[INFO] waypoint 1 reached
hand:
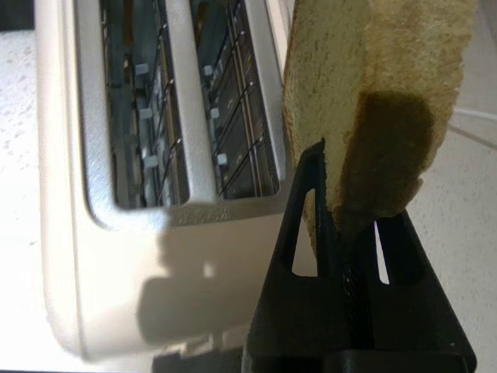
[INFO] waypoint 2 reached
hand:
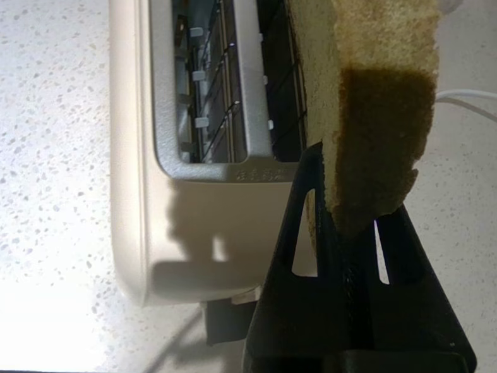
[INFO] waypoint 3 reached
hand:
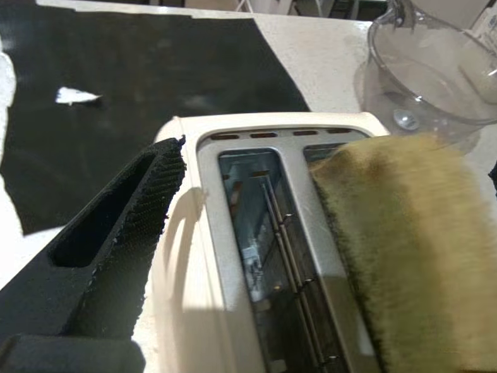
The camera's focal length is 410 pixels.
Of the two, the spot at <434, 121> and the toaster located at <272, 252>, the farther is the spot at <434, 121>.
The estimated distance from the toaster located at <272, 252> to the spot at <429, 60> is 0.371 m.
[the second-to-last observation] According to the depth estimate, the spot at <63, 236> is 0.294 m from the camera.
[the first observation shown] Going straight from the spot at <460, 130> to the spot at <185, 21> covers 0.378 m.
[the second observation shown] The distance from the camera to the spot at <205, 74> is 0.240 m.
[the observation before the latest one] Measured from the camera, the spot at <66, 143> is 0.309 m away.
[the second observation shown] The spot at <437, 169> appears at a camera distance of 0.408 m.
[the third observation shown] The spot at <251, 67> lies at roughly 0.441 m from the camera.
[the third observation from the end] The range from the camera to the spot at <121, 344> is 0.148 m.
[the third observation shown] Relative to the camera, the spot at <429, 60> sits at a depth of 0.458 m.
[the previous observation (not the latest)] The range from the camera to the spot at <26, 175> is 0.298 m.
